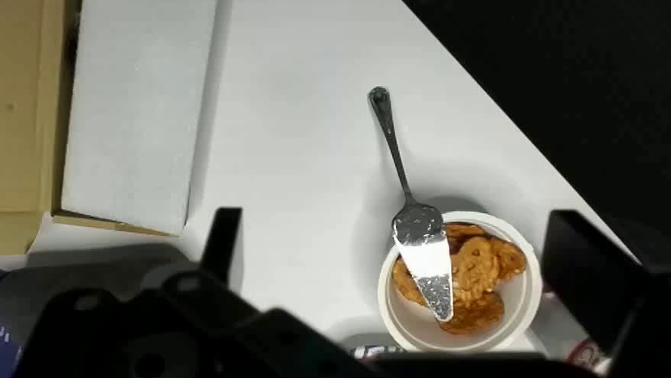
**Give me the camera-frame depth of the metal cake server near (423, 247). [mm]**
Roughly 536 mm.

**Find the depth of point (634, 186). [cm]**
Roughly 143.4 cm.

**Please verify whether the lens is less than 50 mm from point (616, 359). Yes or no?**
No.

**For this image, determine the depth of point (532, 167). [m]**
Roughly 0.592 m.

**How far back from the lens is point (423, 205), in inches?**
Roughly 21.7 in.

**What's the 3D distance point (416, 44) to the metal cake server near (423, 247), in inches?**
Roughly 7.7 in.

